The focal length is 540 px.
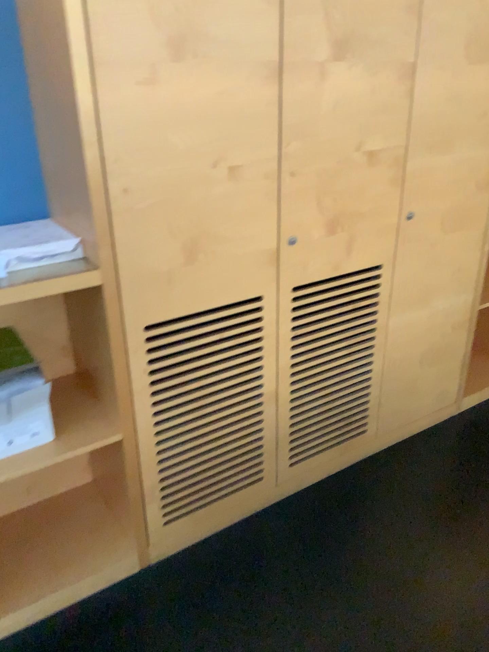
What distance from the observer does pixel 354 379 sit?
216 cm

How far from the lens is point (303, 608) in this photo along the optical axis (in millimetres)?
1691

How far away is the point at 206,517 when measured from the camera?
77.1 inches

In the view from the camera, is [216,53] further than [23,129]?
No

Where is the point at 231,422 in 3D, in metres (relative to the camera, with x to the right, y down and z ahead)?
(-0.04, 0.36, 1.88)

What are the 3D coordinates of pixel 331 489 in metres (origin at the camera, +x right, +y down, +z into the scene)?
(0.35, 0.68, 2.18)

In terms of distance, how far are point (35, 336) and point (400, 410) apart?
60.6 inches

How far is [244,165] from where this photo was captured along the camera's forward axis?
1546mm

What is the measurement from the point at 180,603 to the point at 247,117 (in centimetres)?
148

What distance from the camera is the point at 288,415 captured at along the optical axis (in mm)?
2016

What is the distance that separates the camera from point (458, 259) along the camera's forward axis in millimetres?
2236

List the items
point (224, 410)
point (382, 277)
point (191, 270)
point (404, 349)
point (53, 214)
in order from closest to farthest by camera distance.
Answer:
point (191, 270) < point (53, 214) < point (224, 410) < point (382, 277) < point (404, 349)

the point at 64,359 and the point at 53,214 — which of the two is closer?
the point at 53,214

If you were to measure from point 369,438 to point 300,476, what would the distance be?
373mm

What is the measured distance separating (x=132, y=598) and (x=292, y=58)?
5.56 ft

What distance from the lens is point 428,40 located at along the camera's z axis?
68.6 inches

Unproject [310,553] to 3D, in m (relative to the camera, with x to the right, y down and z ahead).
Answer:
(0.23, 0.81, 1.89)

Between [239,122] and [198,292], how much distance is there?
49 centimetres

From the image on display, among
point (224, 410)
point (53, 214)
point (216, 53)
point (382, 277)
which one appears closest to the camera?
point (216, 53)

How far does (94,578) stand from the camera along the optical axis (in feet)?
5.74

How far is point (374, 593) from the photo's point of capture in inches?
68.4

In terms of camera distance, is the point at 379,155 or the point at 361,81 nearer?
the point at 361,81

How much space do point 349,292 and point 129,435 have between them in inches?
35.7
